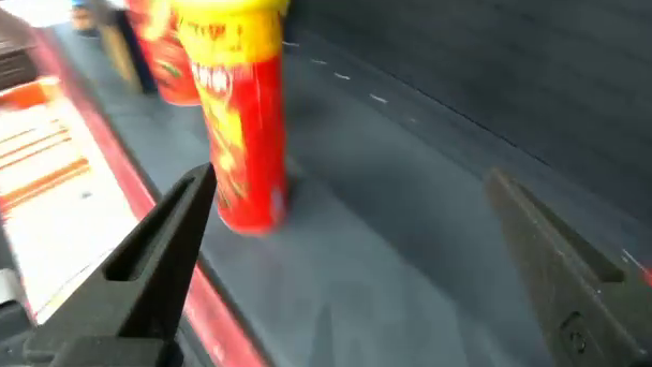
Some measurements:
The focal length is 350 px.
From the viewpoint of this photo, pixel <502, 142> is 40.3 centimeters away.
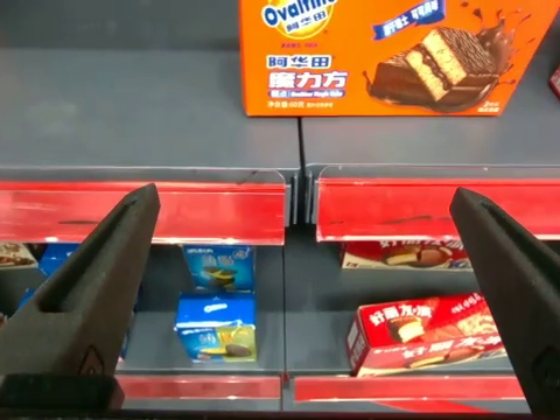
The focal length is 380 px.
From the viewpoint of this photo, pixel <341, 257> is 68.4 centimeters away.
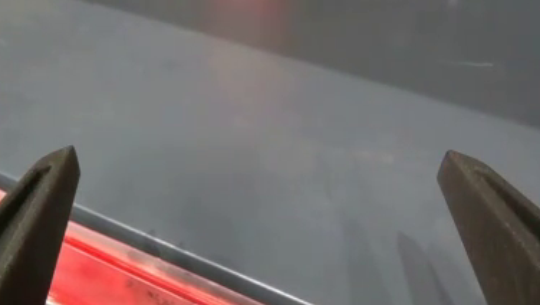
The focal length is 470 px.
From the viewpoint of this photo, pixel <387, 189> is 22.5 centimeters away.
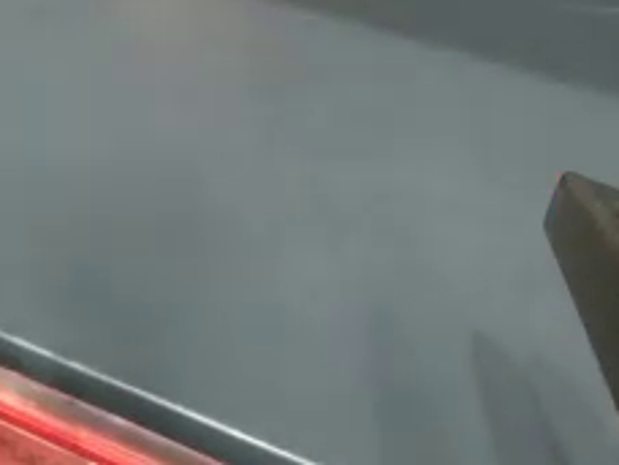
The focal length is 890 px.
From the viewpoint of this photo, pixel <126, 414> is 18.9 centimeters away.
